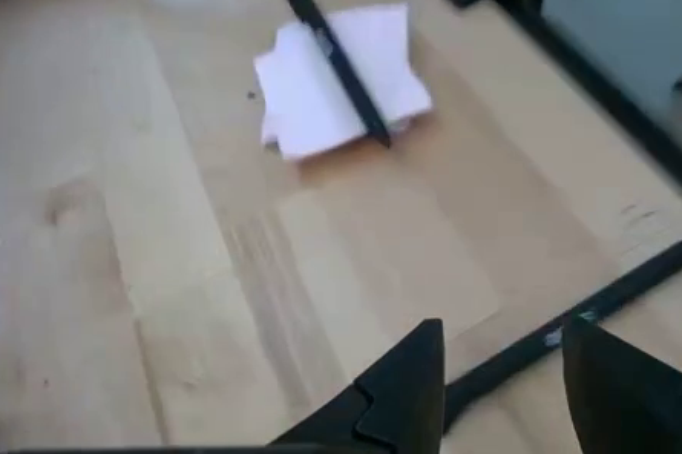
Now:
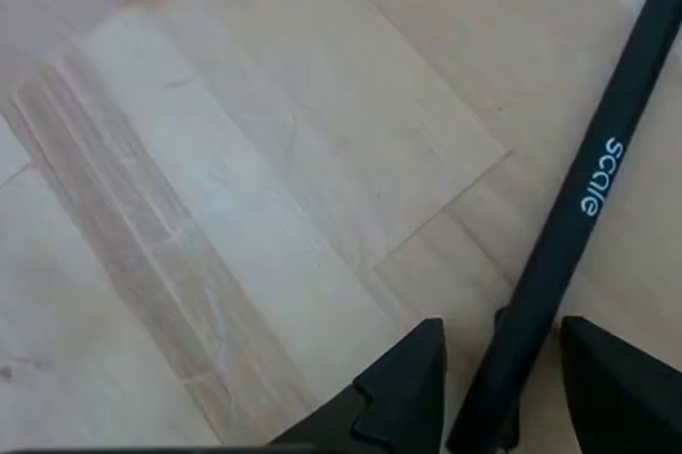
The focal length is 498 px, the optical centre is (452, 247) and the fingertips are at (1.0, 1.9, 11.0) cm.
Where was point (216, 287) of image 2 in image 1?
[321, 355]
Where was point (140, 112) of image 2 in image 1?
[300, 249]
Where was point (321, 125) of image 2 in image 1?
[397, 274]
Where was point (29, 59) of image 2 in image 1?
[246, 211]
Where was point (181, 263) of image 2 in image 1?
[303, 337]
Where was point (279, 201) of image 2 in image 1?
[367, 312]
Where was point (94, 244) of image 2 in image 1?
[255, 319]
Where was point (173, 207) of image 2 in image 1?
[306, 306]
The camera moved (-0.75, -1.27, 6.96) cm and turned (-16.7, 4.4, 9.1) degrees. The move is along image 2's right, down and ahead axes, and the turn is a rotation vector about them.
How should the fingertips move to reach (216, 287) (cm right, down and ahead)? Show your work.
Match in image 1: (321, 355)
Lens distortion: small
With the camera's turn undone = (321, 355) rotated by (16.7, -4.4, -9.1) degrees = (290, 232)
Parallax in x = 290 − 216 = 74 px
Pixels from centre = 290 − 452 = -162 px
Depth = (focal length × move right − pixels from centre × move ahead) / parallax = (498 × (-0.75) − (-162) × 6.96) / 74 = (-373.5 − (-1127.52)) / 74 = 754.02 / 74 = 10.2 cm
Right of the camera = (x − centre x) × depth / focal length = (216 − 452) × 10.2 / 498 = -4.8 cm
Down from the camera = (y − centre y) × depth / focal length = (287 − 247) × 10.2 / 498 = 0.8 cm
From the fingertips = (right, down, depth) − fingertips = (-4.8, 0.8, 10.2) − (1.0, 1.9, 11.0) = (-5.8, -1.1, -0.8) cm
If I closed now, would that point be between the fingertips? no
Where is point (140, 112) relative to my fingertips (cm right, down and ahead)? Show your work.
Match in image 1: (300, 249)
Lens distortion: small
With the camera's turn undone = (300, 249) rotated by (16.7, -4.4, -9.1) degrees = (241, 128)
Parallax in x = 241 − 140 = 101 px
Pixels from centre = 241 − 452 = -211 px
Depth = (focal length × move right − pixels from centre × move ahead) / parallax = (498 × (-0.75) − (-211) × 6.96) / 101 = (-373.5 − (-1468.56)) / 101 = 1095.06 / 101 = 10.8 cm
Right of the camera = (x − centre x) × depth / focal length = (140 − 452) × 10.8 / 498 = -6.8 cm
Down from the camera = (y − centre y) × depth / focal length = (112 − 247) × 10.8 / 498 = -2.9 cm
From the fingertips = (right, down, depth) − fingertips = (-6.8, -2.9, 10.8) − (1.0, 1.9, 11.0) = (-7.8, -4.8, -0.2) cm
If I closed now, would that point be between the fingertips? no
